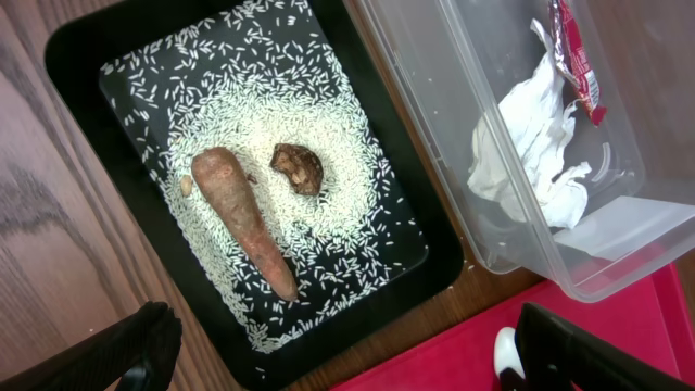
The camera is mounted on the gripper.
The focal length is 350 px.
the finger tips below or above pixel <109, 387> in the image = above
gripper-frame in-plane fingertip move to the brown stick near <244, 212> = left: 7 cm; down: 4 cm
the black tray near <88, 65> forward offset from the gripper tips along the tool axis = 18 cm
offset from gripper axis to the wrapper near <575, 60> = right: 18 cm; up: 5 cm
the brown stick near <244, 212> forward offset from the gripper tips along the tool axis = 14 cm
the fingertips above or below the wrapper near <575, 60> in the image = below
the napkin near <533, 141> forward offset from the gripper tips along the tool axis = 21 cm
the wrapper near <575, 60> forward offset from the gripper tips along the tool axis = 23 cm
